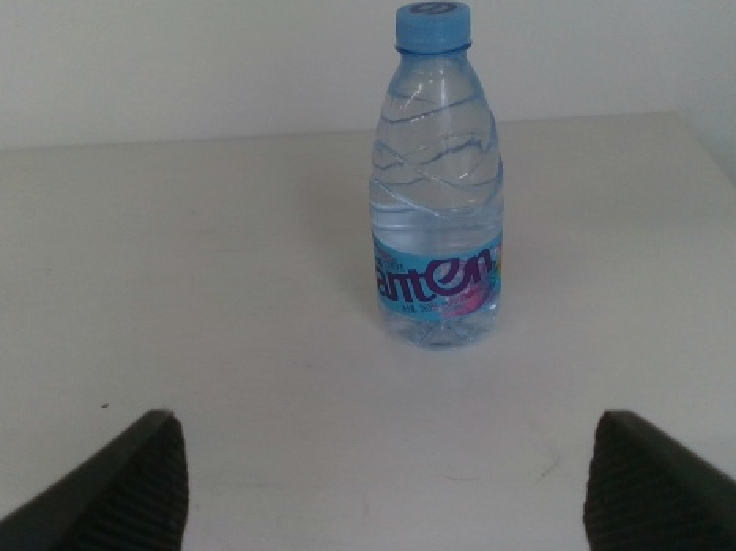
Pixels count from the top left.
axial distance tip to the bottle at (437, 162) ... 20.5 cm.
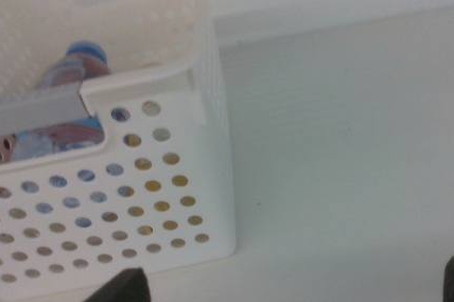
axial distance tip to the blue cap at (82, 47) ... 35.7 cm.
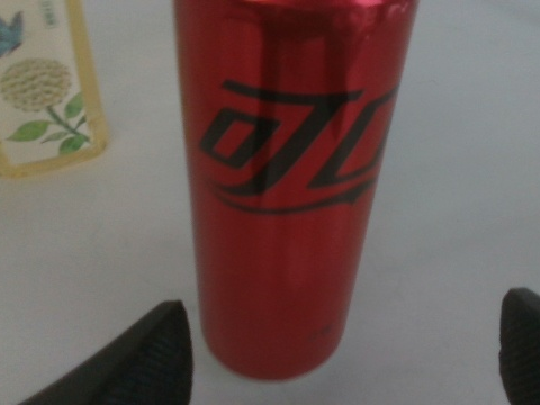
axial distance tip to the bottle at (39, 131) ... 14.7 cm.
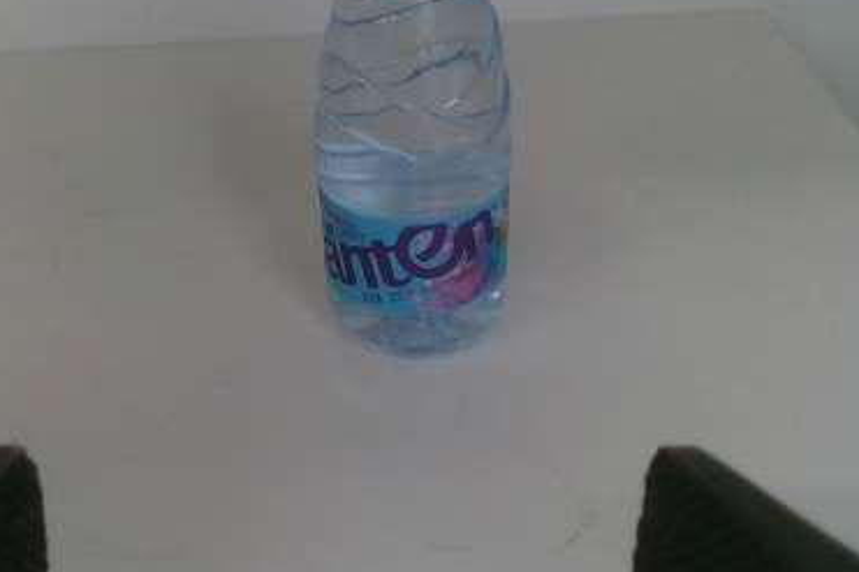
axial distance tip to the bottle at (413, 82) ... 20.5 cm.
